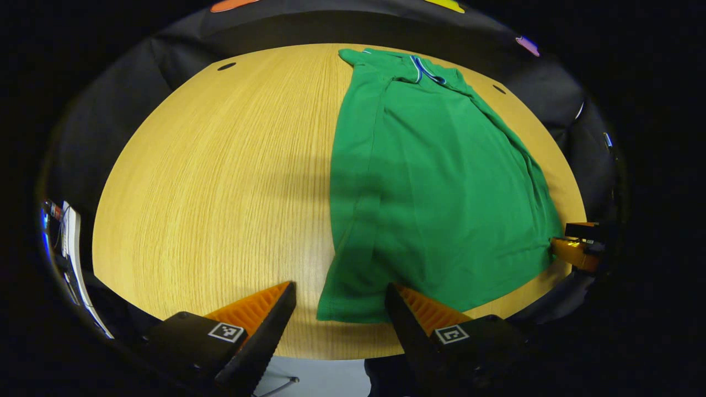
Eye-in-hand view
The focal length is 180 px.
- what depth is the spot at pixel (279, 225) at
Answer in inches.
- about 7 inches
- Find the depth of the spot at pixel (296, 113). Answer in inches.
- about 9 inches
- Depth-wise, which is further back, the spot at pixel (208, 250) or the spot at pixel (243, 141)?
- the spot at pixel (243, 141)
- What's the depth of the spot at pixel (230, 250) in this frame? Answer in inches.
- about 6 inches
